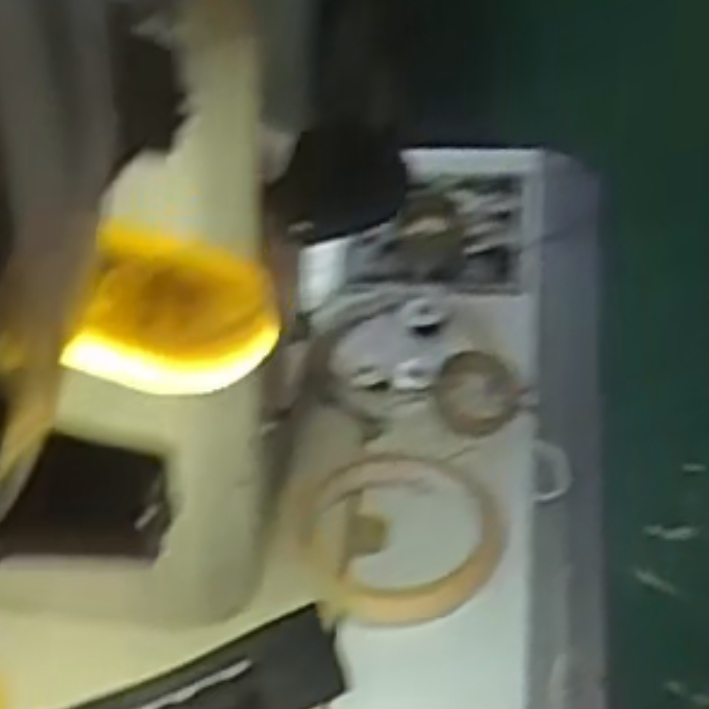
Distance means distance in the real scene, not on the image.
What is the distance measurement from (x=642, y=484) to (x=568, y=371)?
3.227ft

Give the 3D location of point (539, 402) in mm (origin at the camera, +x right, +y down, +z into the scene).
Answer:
(92, 24, 679)

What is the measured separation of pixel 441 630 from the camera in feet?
1.893

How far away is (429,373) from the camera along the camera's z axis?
683 millimetres

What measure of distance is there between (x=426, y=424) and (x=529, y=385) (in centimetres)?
5.9

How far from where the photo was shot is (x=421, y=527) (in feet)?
2.048

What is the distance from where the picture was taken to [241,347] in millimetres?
275

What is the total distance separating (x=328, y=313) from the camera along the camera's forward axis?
0.727m

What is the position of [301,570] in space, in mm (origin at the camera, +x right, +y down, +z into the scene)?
(-23, 93, 584)

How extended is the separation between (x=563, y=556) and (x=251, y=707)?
0.160 m

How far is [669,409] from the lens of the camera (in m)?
1.672

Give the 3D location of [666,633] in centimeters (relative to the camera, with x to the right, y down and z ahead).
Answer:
(36.4, 32.3, 156.0)

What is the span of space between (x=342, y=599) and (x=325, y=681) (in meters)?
0.039

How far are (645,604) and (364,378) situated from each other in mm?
1001

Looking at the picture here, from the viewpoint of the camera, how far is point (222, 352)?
0.273 metres

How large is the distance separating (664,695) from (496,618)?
3.122ft

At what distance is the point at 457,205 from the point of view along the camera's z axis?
0.794 meters

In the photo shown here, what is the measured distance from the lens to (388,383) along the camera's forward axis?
68.4cm
